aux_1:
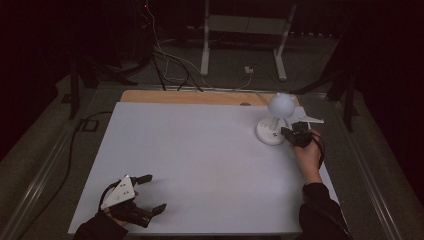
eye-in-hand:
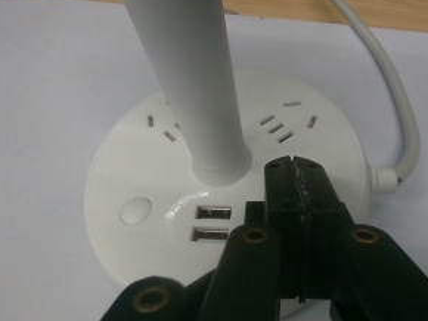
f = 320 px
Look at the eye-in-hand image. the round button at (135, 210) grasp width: 1.2 centimeters
